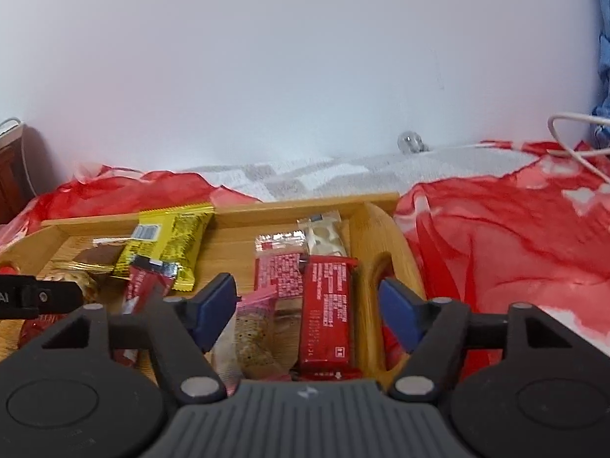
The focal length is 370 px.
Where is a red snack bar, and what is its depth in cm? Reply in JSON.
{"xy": [325, 335], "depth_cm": 17.8}
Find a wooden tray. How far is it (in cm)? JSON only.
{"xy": [227, 235], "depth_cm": 30.1}
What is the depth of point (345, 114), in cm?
49.5
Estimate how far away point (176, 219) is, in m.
0.293
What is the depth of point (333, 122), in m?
0.501
